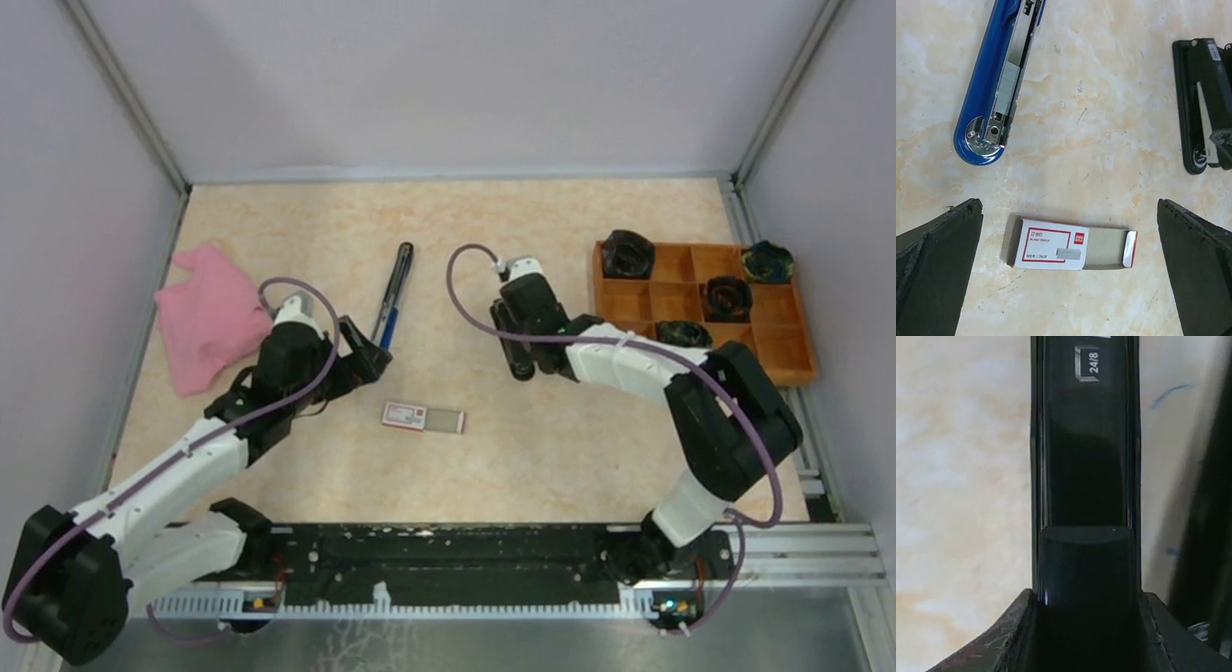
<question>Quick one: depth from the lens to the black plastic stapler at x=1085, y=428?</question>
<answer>13.2 centimetres</answer>
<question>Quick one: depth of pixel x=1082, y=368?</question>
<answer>13.4 centimetres</answer>
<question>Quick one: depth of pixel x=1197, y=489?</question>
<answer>17.9 centimetres</answer>
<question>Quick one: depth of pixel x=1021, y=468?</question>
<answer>18.3 centimetres</answer>
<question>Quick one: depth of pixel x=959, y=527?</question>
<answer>18.6 centimetres</answer>
